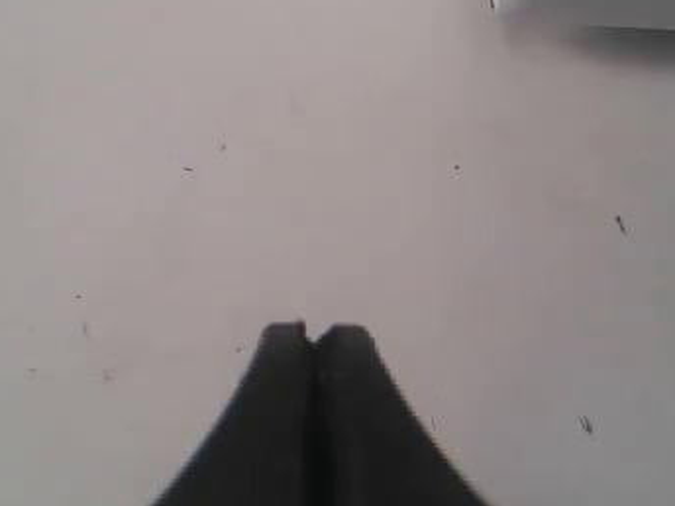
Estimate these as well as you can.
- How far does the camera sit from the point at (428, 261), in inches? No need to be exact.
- 12 inches
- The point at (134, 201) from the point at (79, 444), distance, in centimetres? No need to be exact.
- 9 centimetres
